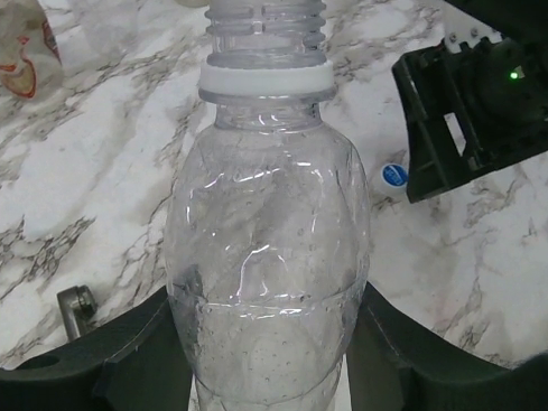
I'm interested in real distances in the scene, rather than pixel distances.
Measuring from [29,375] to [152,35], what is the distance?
0.498 m

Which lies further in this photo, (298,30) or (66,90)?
(66,90)

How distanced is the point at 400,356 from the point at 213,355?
45 millimetres

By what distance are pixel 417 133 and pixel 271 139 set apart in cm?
26.1

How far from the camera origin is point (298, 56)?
0.299 feet

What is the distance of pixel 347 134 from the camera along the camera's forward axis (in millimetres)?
458

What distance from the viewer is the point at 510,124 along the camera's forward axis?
0.285 meters

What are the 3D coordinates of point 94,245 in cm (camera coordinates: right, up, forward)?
(-15.0, -3.4, 37.2)

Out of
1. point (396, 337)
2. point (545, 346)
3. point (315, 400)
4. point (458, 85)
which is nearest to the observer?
point (396, 337)

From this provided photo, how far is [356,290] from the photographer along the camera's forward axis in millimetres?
110

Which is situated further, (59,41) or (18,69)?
(59,41)

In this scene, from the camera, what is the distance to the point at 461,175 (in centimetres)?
30.4

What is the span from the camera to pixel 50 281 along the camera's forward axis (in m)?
0.353

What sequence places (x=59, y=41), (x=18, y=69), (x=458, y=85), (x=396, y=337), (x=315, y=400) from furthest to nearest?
(x=59, y=41) → (x=18, y=69) → (x=458, y=85) → (x=315, y=400) → (x=396, y=337)

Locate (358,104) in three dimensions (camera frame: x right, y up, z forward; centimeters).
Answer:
(9.2, 11.0, 48.0)

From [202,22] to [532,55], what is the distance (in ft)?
1.252

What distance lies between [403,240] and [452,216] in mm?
60

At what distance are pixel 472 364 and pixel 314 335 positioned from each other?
0.038 m

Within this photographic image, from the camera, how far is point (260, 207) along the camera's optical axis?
96mm

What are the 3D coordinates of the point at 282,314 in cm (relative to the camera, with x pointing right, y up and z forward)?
(0.2, -2.4, 9.7)

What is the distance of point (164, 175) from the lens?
413mm

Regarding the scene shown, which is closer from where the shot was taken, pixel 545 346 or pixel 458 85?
pixel 458 85

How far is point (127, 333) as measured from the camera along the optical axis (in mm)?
91
